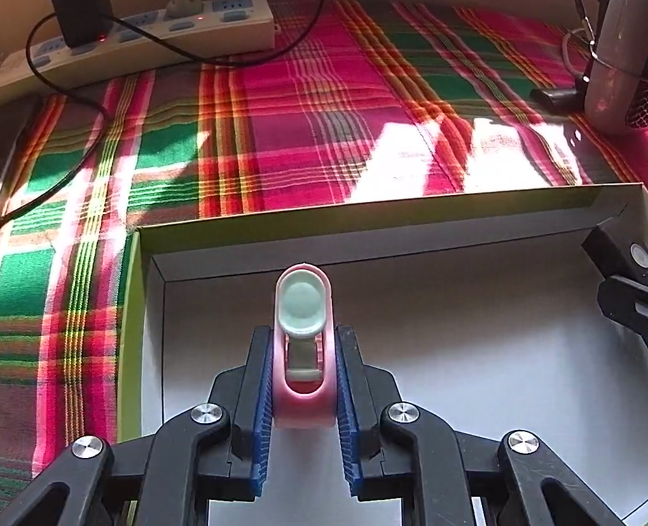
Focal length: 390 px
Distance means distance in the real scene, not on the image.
Distance (point (210, 151), point (490, 13)): 0.397 m
farther target (point (581, 421), point (130, 340)): point (581, 421)
point (210, 151) camera depth: 0.195 m
distance camera to point (594, 342): 0.144 m
range point (581, 421) to point (238, 293): 0.151 m
point (490, 13) depth: 0.371 m
